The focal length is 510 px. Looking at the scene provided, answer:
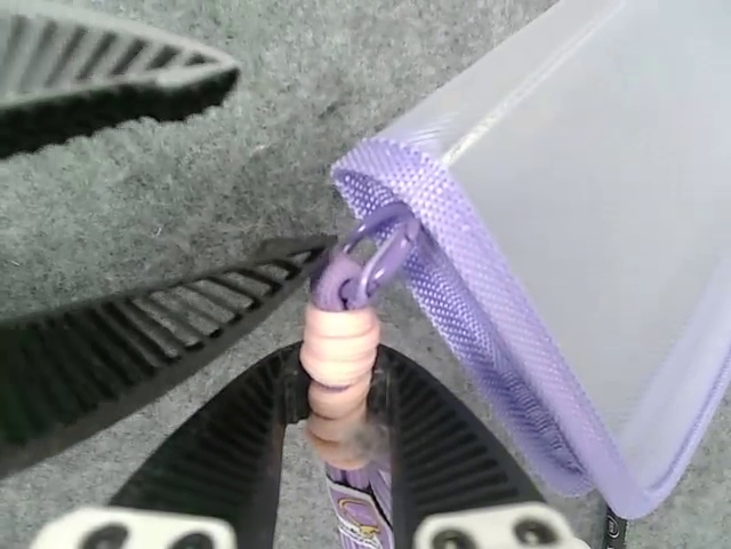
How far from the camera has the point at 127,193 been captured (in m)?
0.20

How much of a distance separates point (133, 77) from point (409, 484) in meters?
0.09

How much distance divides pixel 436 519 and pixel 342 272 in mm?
47

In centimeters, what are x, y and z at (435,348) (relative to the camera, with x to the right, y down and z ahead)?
(2.6, 3.3, 23.2)

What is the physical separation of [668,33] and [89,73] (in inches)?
8.95

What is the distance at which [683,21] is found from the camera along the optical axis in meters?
0.22

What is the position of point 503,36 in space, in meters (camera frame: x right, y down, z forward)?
(0.051, -0.097, 0.209)

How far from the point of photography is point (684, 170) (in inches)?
9.09

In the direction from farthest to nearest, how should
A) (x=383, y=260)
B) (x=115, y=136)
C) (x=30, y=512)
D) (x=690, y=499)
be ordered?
1. (x=690, y=499)
2. (x=30, y=512)
3. (x=115, y=136)
4. (x=383, y=260)

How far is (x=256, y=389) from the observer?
10.3 cm

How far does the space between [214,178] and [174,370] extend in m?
0.13

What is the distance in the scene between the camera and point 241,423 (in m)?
0.10

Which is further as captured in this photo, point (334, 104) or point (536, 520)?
point (334, 104)

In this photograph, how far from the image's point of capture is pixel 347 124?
20.7 centimetres

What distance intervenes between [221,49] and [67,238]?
9.4 centimetres

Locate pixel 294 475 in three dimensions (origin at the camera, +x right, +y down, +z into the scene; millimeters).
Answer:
(-38, 91, 235)

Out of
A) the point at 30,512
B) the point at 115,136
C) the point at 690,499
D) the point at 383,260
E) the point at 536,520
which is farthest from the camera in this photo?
the point at 690,499

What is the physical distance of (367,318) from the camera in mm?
107

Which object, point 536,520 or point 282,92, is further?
point 282,92

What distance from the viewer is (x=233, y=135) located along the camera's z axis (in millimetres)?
201

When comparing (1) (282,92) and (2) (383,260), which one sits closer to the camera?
(2) (383,260)

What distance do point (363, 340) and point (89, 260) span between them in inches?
5.82

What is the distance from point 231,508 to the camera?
0.08 meters
